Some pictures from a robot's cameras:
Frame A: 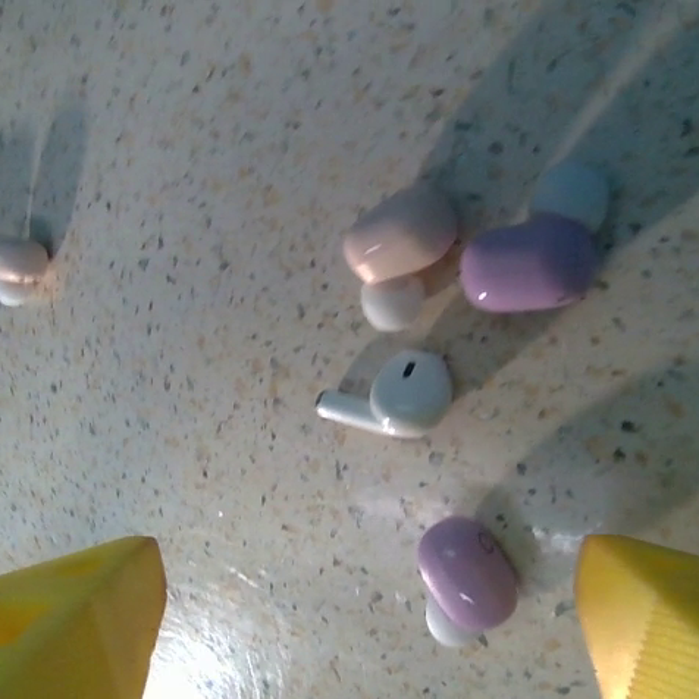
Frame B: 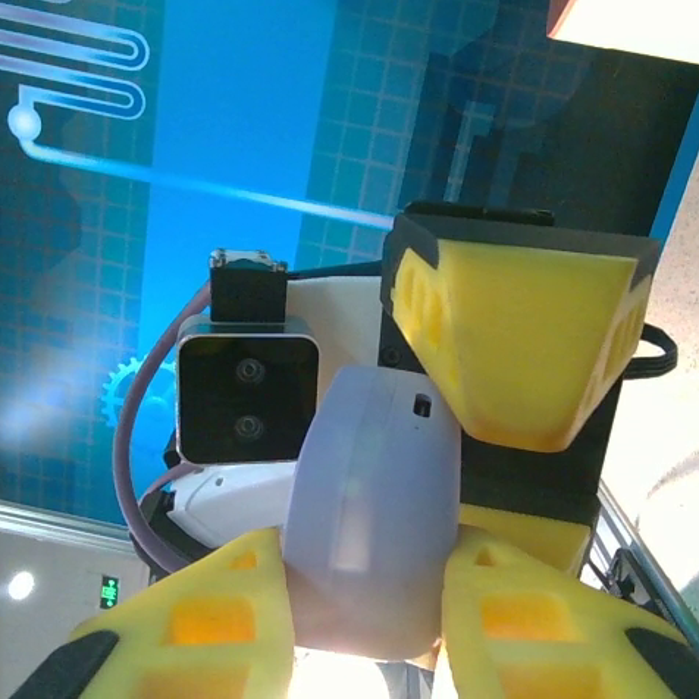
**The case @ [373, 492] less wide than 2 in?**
yep

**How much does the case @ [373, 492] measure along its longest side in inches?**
1.8 in

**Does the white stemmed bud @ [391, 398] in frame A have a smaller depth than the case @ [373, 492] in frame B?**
nope

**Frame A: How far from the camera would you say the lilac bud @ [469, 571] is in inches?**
4.2 in

